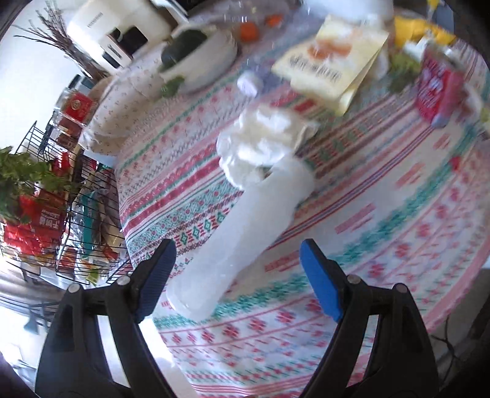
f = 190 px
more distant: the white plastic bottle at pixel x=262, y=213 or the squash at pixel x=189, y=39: The squash.
